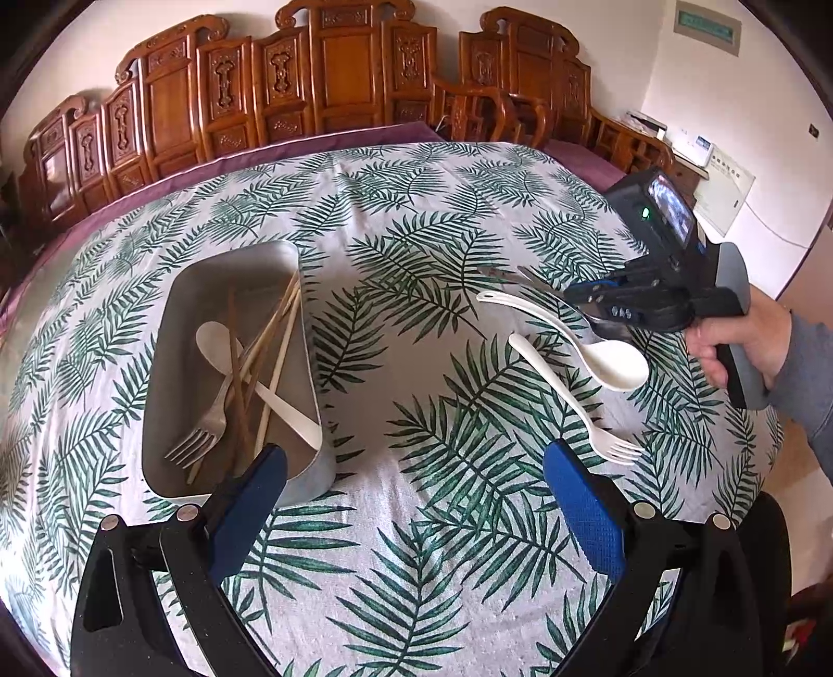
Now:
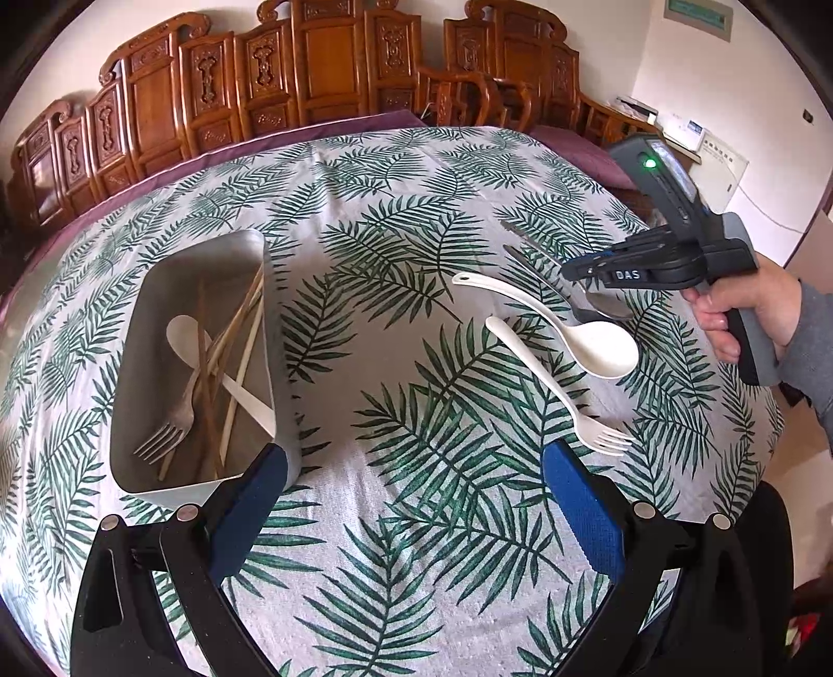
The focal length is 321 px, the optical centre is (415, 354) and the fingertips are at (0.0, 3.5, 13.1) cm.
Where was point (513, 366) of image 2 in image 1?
[534, 381]
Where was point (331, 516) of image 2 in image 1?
[365, 520]
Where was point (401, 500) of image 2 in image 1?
[432, 505]
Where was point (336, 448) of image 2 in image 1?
[370, 455]
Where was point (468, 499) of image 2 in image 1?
[494, 504]
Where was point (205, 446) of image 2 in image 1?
[237, 451]
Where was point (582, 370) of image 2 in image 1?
[598, 385]
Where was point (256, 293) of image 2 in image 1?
[288, 304]
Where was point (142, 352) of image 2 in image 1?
[171, 357]
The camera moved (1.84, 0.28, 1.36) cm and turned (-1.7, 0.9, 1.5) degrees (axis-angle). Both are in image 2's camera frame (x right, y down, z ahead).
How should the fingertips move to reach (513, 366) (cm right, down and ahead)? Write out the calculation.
Match in image 1: (534, 381)
Lens distortion: too large to triangulate
Depth by eye ≈ 23.3 cm
Right of the camera ≈ 7.3 cm
Down from the camera ≈ 0.9 cm
Offset = (right, down, depth) - fingertips = (7.3, 0.9, 23.3) - (0.0, 3.5, 13.1) = (7.3, -2.6, 10.2) cm
Between the fingers? no
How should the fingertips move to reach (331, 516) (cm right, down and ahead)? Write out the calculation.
Match in image 1: (365, 520)
Lens distortion: too large to triangulate
Depth by eye ≈ 16.7 cm
Right of the camera ≈ -5.0 cm
Down from the camera ≈ 9.5 cm
Offset = (right, down, depth) - fingertips = (-5.0, 9.5, 16.7) - (0.0, 3.5, 13.1) = (-5.0, 6.0, 3.6) cm
Between the fingers? no
